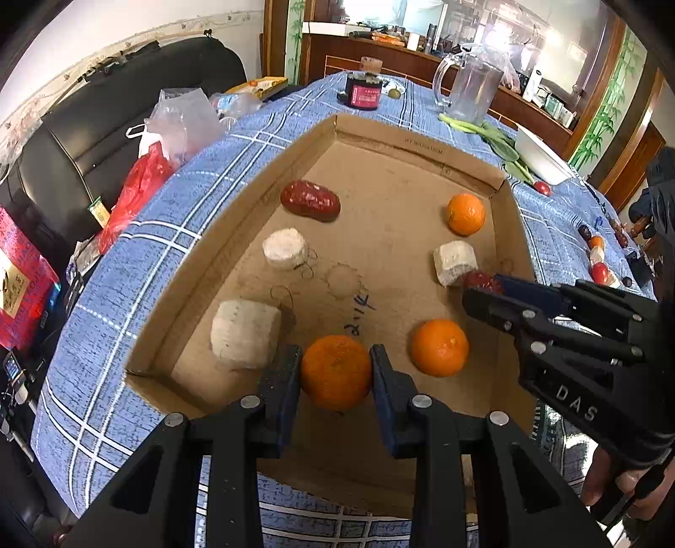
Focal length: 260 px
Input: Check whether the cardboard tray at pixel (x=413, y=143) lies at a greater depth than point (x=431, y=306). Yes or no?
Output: Yes.
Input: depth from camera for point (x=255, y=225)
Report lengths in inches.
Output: About 7.0 inches.
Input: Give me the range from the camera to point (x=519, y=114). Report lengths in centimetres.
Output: About 62.7 centimetres.
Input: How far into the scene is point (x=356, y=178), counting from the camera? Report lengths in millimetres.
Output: 231 millimetres from the camera.
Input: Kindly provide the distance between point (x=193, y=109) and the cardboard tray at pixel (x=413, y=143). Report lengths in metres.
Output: They're about 0.588 metres apart.
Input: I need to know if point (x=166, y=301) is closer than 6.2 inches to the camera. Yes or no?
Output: Yes.
